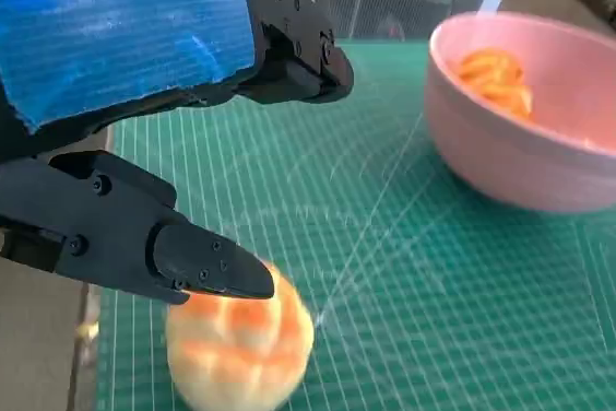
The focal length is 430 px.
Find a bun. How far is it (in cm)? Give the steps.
Pixel: (239, 360)
Edge pixels: (172, 381), (311, 320)
Size in pixels = sqrt((311 - 172)^2 + (381 - 320)^2) = 152 px
Actual size ≈ 6.8 cm
Distance from the camera = focal length * actual size / size in pixels = 430 * 6.8 / 152 = 19.2 cm
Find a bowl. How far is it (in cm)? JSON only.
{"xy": [529, 152], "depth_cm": 24.4}
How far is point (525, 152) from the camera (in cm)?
24.5
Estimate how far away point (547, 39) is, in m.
0.36
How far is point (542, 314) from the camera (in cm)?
27.2
